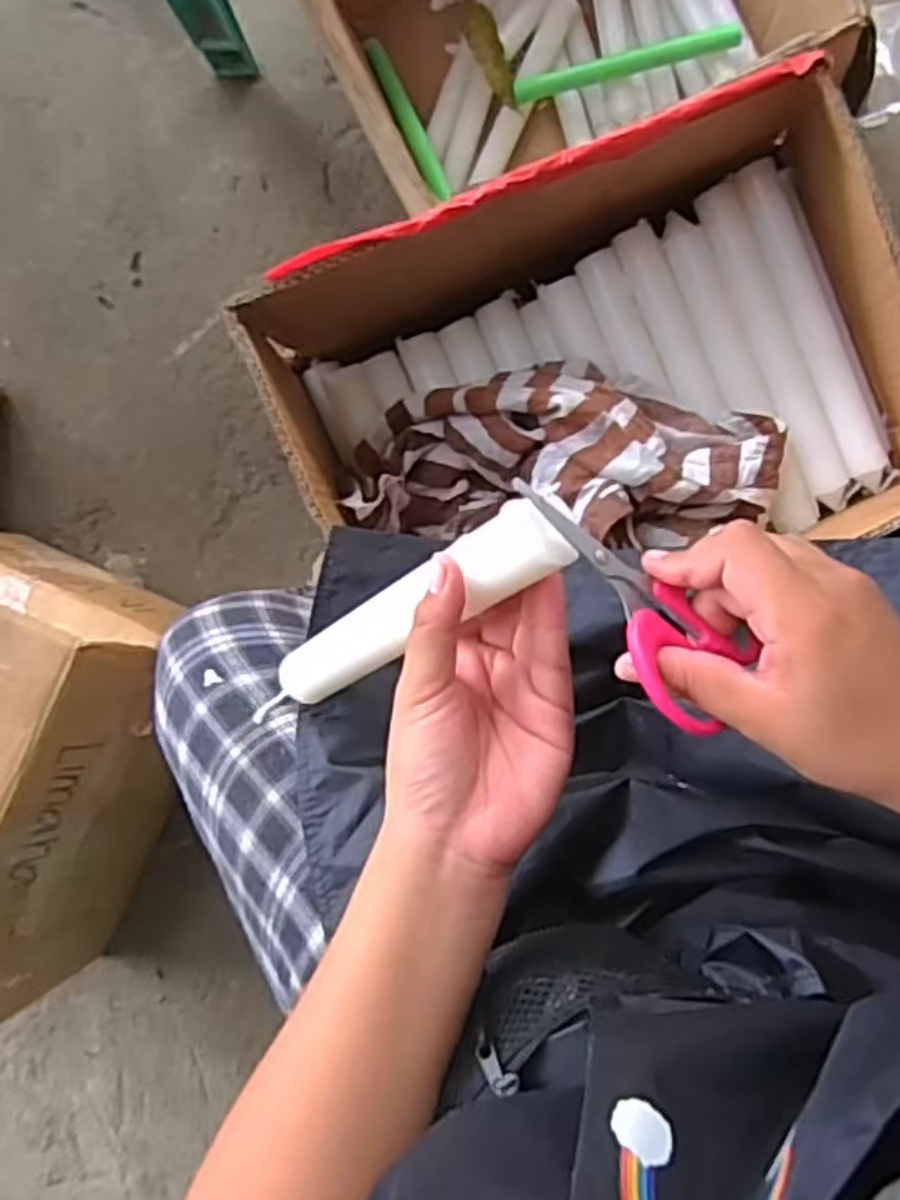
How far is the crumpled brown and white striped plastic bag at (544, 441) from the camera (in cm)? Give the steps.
Opposite edges: (355, 446), (781, 469)
Actual size across the line of sight ≈ 27.5 cm
Size in pixels = sqrt((781 - 355)^2 + (469 - 446)^2) = 427 px
Focal length ≈ 870 px
Distance from the camera = focal length * actual size / size in pixels = 870 * 27.5 / 427 = 56.0 cm
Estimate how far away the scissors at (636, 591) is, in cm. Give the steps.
Opposite edges: (513, 483), (758, 651)
Actual size across the line of sight ≈ 10.9 cm
Size in pixels = sqrt((758 - 513)^2 + (651 - 483)^2) = 297 px
Distance from the camera = focal length * actual size / size in pixels = 870 * 10.9 / 297 = 31.9 cm
